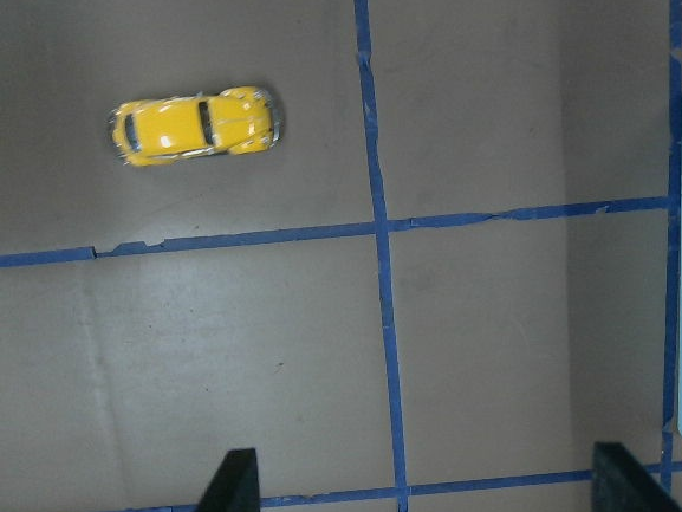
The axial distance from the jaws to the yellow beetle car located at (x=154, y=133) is 25.9 cm.
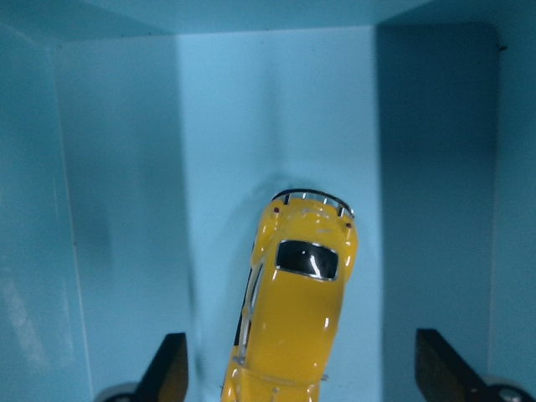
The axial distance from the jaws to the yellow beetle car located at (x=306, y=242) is 0.9 cm.
